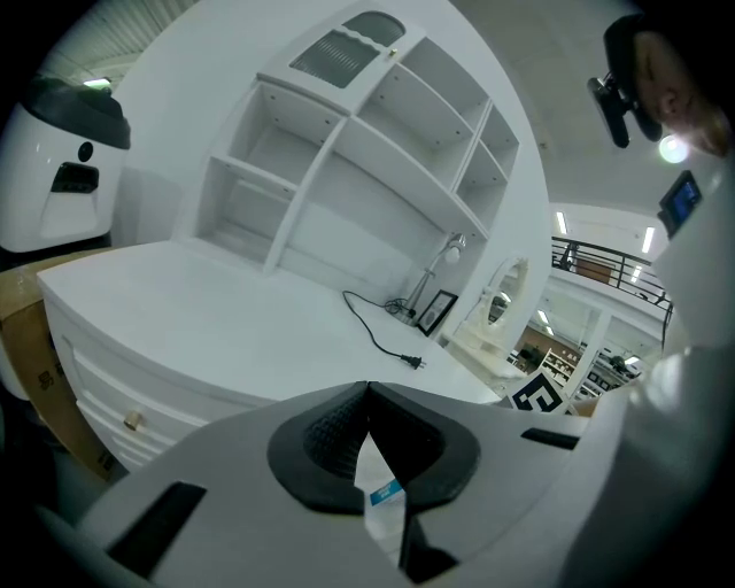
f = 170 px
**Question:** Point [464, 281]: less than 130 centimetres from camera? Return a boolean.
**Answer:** true

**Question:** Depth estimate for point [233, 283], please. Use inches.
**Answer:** 12.3 inches

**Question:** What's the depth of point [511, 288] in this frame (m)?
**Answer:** 1.293 metres

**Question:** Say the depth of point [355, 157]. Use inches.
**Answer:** 21.6 inches

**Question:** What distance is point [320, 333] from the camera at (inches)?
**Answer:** 12.7 inches

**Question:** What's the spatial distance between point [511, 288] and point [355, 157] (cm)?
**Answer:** 160.7 centimetres

